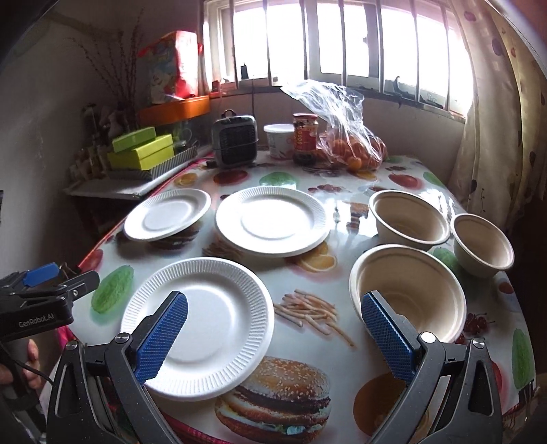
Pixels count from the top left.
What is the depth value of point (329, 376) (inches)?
5.8 in

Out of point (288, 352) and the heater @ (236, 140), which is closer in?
point (288, 352)

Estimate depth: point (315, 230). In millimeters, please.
296 mm

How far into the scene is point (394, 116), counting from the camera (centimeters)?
57.2 cm

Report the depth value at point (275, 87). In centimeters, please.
66.1 cm

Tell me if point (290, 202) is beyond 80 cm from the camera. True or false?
false

